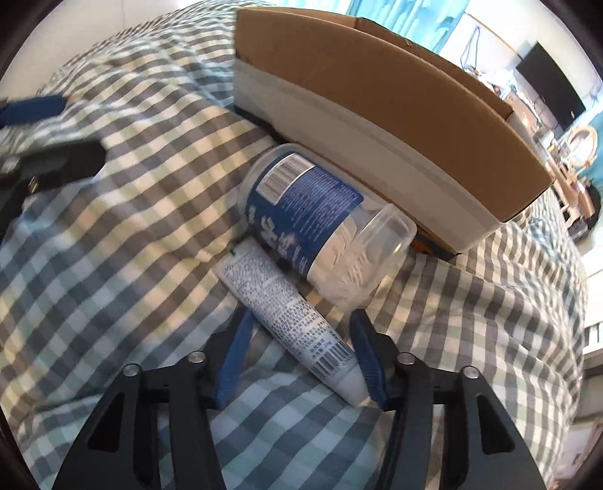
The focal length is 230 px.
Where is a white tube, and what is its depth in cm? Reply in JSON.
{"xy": [248, 271], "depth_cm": 12.2}
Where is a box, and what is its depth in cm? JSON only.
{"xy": [346, 89], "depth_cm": 9.7}
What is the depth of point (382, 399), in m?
0.065
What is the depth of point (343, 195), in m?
0.105
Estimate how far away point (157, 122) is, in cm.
10.6
